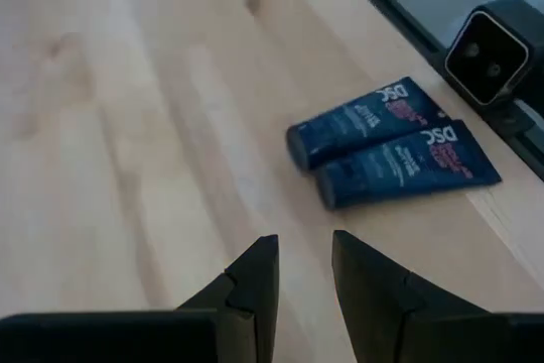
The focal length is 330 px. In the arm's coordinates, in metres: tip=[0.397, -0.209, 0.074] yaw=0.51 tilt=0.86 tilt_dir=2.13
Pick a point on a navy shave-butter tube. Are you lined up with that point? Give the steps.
Navy shave-butter tube: pixel (394, 111)
Spot straight below the gripper: (301, 288)
Gap right in the image ≈ 0.062 m
Gap up in the image ≈ 0.101 m
Image right, in the arm's axes = (cos(yaw), sin(yaw)) = (cos(0.51), sin(0.51)) = (0.873, 0.488)
Image up, in the arm's axes = (-sin(yaw), cos(yaw)) = (-0.488, 0.873)
Move = gap right * image right + gap up * image up = 0.062 * (0.873, 0.488) + 0.101 * (-0.488, 0.873) = (0.005, 0.118) m
Goal = tip + move = (0.397, -0.209) + (0.005, 0.118) = (0.402, -0.091) m
Distance to move = sqrt(0.005^2 + 0.118^2) = 0.118 m
Lined up (within 0.02 m)? 0.118 >= 0.02, so no
